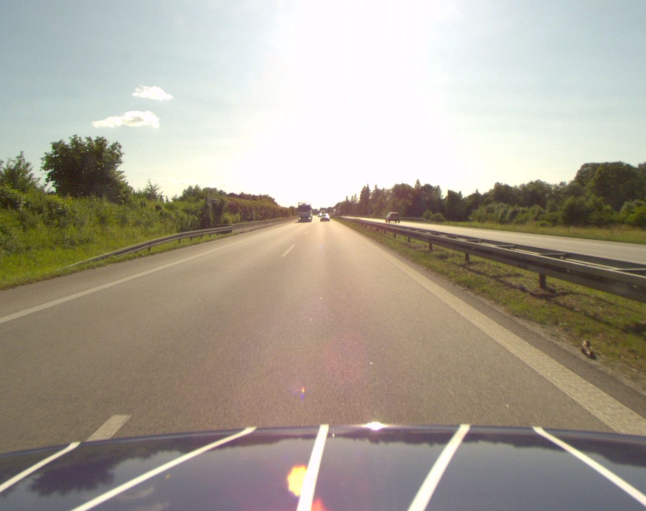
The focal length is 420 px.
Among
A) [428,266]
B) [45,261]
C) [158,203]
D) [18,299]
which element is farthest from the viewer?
[158,203]

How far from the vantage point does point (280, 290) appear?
919 centimetres

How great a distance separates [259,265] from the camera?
13.7 m

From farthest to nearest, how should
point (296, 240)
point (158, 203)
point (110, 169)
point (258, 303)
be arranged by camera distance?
point (158, 203) > point (110, 169) > point (296, 240) > point (258, 303)

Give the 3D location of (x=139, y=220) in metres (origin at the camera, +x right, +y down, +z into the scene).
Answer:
(-12.17, -2.38, 27.29)

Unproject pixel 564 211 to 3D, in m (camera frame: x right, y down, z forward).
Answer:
(42.44, -7.88, 72.72)

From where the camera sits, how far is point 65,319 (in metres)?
7.34

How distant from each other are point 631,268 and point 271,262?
10.7 m

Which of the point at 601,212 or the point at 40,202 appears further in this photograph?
the point at 601,212

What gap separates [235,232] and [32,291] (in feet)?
81.7

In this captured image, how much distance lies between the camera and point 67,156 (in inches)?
970

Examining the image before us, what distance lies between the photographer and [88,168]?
26.0m

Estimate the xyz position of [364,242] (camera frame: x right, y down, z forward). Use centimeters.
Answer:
(212, -77, 2178)

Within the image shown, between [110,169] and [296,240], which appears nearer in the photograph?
[296,240]

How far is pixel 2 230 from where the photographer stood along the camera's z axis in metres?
15.6

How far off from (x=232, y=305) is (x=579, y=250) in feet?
50.7

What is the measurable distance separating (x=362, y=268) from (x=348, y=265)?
0.97 meters

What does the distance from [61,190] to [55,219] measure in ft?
22.0

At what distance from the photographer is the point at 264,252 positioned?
60.6ft

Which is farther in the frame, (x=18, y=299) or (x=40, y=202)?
(x=40, y=202)

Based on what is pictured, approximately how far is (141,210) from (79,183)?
4.93 meters

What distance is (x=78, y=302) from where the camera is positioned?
8.83m

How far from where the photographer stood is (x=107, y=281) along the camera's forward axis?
37.8ft
